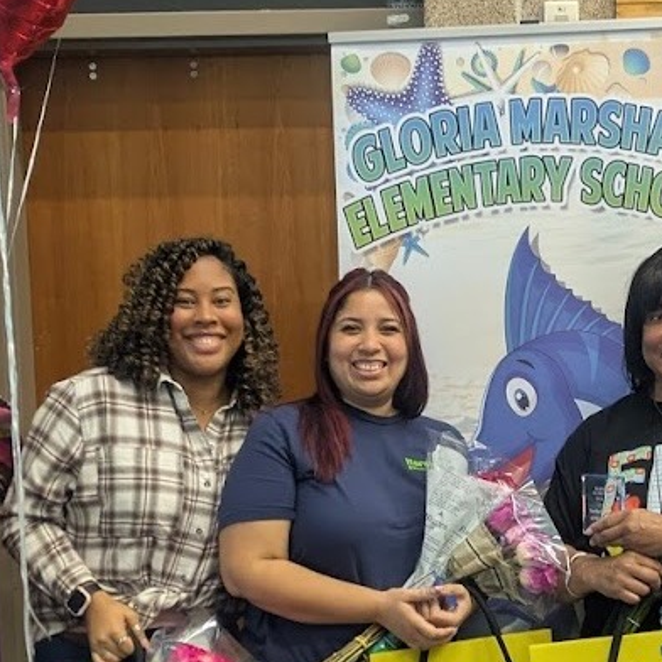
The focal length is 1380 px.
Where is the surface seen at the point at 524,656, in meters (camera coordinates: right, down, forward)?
(0.33, 0.56, 2.33)

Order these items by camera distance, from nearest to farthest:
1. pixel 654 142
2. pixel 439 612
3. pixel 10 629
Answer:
pixel 439 612 → pixel 654 142 → pixel 10 629

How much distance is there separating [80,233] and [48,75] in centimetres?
39

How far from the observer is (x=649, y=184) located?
2829mm

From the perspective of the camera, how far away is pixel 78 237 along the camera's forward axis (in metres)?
3.60

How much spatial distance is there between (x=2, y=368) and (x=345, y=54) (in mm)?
1213

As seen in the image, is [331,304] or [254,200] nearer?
[331,304]

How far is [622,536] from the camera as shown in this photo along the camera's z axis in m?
2.19

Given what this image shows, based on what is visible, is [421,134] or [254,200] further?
[254,200]

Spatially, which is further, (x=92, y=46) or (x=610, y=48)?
(x=92, y=46)

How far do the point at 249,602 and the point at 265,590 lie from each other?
13 cm

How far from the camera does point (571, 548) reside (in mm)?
2343

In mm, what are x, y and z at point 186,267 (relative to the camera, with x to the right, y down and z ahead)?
(-261, -113, 2597)

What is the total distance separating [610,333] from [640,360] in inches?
18.1

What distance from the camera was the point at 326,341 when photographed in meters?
2.49

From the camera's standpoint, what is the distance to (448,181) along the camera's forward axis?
2891mm

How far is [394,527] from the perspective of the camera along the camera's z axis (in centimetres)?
237

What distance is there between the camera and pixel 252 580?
2.35m

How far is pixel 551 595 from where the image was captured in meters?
2.33

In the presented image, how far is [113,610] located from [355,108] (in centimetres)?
116

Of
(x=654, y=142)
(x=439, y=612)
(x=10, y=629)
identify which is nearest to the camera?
(x=439, y=612)

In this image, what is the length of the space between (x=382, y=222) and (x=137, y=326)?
0.61 metres

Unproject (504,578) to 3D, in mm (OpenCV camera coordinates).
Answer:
(290, 415, 2274)
